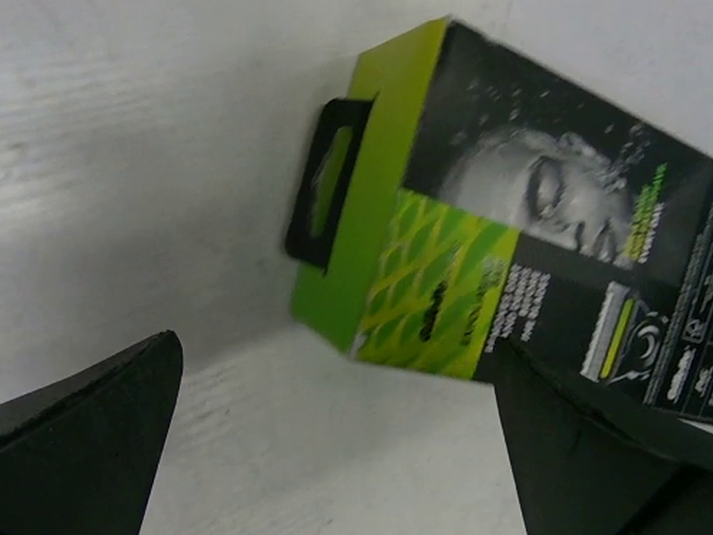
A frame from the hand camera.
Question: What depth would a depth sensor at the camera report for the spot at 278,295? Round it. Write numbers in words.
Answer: eight inches

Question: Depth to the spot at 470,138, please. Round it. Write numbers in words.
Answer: six inches

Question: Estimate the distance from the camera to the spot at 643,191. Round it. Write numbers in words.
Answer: seven inches

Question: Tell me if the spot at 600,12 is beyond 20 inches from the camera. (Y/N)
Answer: N

